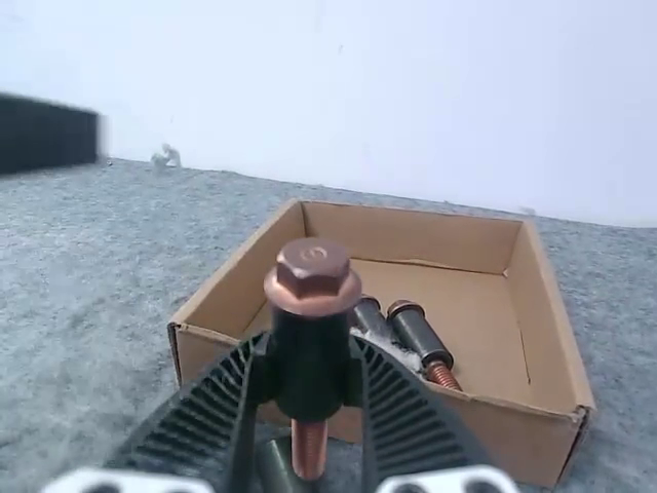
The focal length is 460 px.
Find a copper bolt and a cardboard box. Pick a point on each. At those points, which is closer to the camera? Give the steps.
Copper bolt: at (436, 370), depth ~ 20.1 cm
Cardboard box: at (477, 272), depth ~ 30.6 cm
Compare the depths: 20.1 < 30.6
Closer: copper bolt
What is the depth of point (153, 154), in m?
0.522
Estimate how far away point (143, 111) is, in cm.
50.3
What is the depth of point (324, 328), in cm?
10.5
